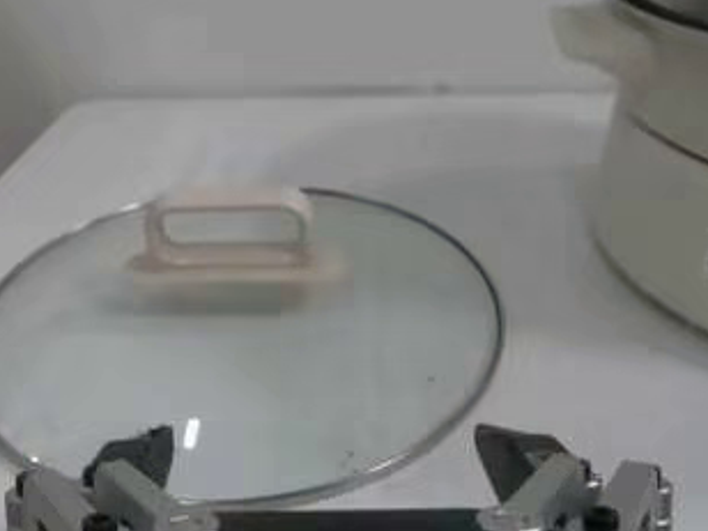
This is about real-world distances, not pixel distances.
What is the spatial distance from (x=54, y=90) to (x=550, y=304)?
1.786 ft

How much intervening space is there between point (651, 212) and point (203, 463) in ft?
0.832

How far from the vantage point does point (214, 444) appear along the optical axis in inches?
12.85

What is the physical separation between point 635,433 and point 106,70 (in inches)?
23.17

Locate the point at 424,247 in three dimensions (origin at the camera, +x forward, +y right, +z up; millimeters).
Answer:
(469, 41, 11)

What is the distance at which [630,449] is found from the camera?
330 millimetres

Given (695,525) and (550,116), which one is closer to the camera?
(695,525)

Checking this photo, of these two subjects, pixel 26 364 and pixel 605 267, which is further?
pixel 605 267

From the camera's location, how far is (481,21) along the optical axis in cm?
69.2

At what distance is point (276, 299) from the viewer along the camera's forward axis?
16.47 inches

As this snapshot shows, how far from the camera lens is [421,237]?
480 millimetres

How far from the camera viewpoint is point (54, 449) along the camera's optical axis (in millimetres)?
320

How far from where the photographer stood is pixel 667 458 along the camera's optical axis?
12.87 inches

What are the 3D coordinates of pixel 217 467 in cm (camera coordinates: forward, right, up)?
(31.6, -5.9, -8.6)

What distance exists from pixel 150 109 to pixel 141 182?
0.550 ft

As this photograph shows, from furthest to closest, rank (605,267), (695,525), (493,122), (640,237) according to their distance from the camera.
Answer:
(493,122) → (605,267) → (640,237) → (695,525)

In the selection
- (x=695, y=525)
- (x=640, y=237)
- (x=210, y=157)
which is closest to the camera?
(x=695, y=525)

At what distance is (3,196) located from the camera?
1.784 feet

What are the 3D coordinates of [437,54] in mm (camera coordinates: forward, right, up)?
(708, 76, 196)

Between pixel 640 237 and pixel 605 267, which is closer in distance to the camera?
pixel 640 237

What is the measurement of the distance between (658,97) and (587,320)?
11.8 cm

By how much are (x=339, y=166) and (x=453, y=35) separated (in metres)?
0.206

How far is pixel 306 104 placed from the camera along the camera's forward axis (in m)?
0.700
